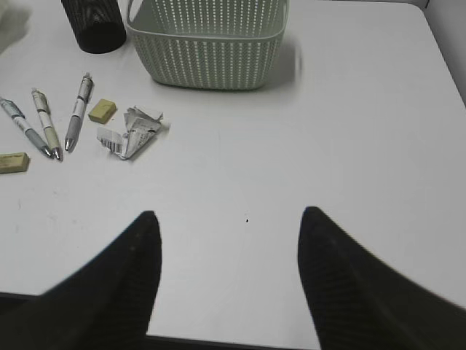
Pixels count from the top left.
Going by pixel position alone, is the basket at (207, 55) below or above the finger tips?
Above
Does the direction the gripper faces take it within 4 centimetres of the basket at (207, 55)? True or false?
True
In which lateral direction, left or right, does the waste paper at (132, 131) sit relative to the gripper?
Left
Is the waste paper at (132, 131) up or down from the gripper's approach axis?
Down
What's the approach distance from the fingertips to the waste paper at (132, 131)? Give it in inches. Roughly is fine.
Approx. 12 inches
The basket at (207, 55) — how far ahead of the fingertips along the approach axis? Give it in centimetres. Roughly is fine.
Approx. 36 centimetres
